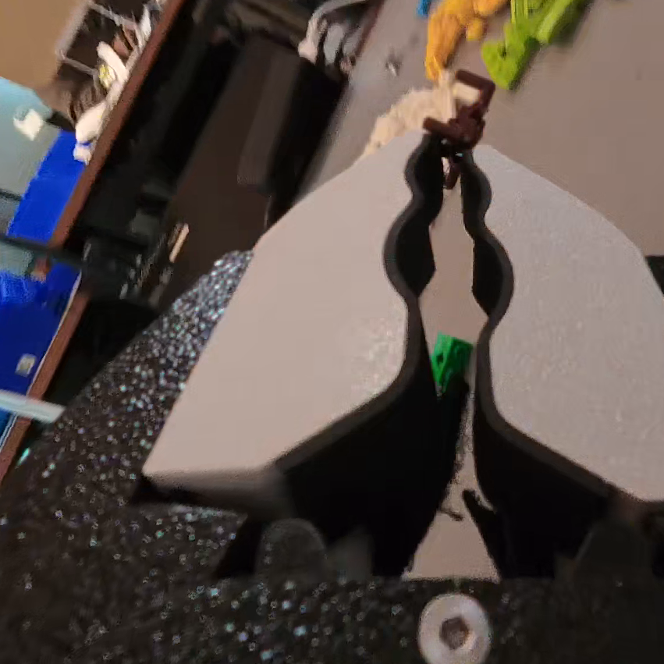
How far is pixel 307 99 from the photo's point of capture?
434mm

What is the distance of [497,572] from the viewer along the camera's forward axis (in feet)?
0.565

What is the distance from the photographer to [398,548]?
8.00 inches

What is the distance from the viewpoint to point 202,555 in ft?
0.219

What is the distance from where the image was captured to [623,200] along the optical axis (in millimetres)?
161

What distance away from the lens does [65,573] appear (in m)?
0.068

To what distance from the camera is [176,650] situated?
57mm
